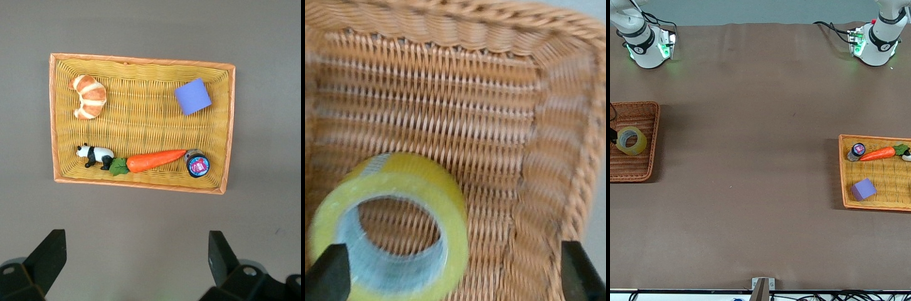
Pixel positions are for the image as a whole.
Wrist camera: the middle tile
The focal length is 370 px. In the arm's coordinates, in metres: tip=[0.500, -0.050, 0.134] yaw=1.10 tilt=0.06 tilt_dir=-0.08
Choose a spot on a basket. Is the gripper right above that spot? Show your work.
Basket: at (431, 31)
Where the gripper would land: (460, 162)
Error right in the picture ≈ -0.018 m
Error up in the picture ≈ 0.102 m
Picture right, in the arm's axes = (cos(yaw), sin(yaw)) = (cos(1.10), sin(1.10)) = (0.454, 0.891)
Picture up, in the arm's axes = (-sin(yaw), cos(yaw)) = (-0.891, 0.454)
Move = error right × picture right + error up × picture up = -0.018 × (0.454, 0.891) + 0.102 × (-0.891, 0.454) = (-0.099, 0.030) m
New position = tip + move = (0.500, -0.050) + (-0.099, 0.030) = (0.401, -0.020) m
Distance to move = √((-0.099)² + 0.030²) = 0.103 m
Lined up (within 0.02 m)? 0.103 ≥ 0.02, so no
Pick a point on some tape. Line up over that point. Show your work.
Tape: at (390, 231)
Where the gripper would land: (460, 162)
Error right in the picture ≈ -0.060 m
Error up in the picture ≈ -0.061 m
Picture right, in the arm's axes = (cos(yaw), sin(yaw)) = (cos(1.10), sin(1.10)) = (0.454, 0.891)
Picture up, in the arm's axes = (-sin(yaw), cos(yaw)) = (-0.891, 0.454)
Move = error right × picture right + error up × picture up = -0.060 × (0.454, 0.891) + (-0.061) × (-0.891, 0.454) = (0.027, -0.081) m
New position = tip + move = (0.500, -0.050) + (0.027, -0.081) = (0.527, -0.131) m
Distance to move = √(0.027² + (-0.081)²) = 0.085 m
Lined up already (within 0.02 m)? 0.085 ≥ 0.02, so no
